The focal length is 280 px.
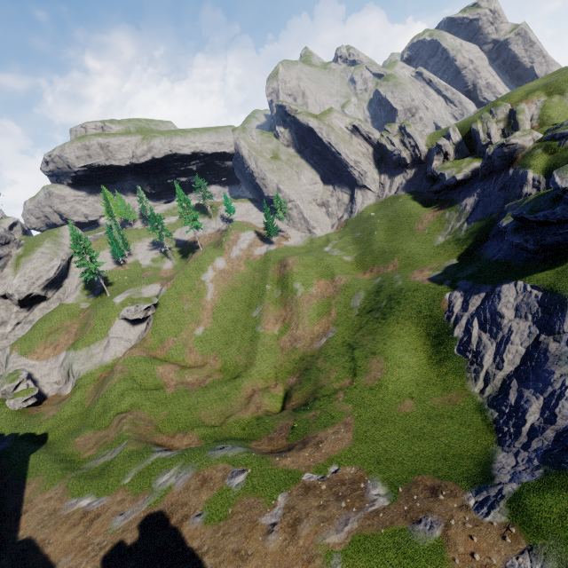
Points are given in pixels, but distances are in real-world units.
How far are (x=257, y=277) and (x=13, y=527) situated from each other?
155ft

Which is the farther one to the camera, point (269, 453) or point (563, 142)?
point (563, 142)

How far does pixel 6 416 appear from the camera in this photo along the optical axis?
135ft

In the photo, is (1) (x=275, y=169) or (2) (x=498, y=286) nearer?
(2) (x=498, y=286)

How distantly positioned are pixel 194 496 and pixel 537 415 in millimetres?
25849

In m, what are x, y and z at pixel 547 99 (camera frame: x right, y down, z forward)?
(46.18, -32.32, 49.84)

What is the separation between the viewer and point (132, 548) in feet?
62.8

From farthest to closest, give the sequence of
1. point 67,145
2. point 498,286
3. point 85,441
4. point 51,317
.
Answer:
1. point 67,145
2. point 51,317
3. point 85,441
4. point 498,286

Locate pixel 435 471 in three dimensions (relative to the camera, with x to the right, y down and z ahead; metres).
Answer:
(10.62, 13.18, 19.94)

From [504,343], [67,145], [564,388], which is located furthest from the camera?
[67,145]

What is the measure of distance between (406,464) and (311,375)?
17.9m

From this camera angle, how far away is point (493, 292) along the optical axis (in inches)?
1193

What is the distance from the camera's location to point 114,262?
236 feet

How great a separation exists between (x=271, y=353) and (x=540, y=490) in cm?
3500

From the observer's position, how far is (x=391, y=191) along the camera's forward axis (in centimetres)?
6856

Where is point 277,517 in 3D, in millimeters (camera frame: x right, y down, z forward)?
(-429, 15066, 18297)

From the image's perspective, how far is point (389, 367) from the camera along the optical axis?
32.4 m

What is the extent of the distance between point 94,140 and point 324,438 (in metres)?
89.4

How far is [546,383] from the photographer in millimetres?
21516

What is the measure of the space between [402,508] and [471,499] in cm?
398

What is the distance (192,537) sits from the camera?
1861 centimetres

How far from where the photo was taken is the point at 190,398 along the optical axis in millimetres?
40000

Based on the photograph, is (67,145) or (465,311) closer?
(465,311)
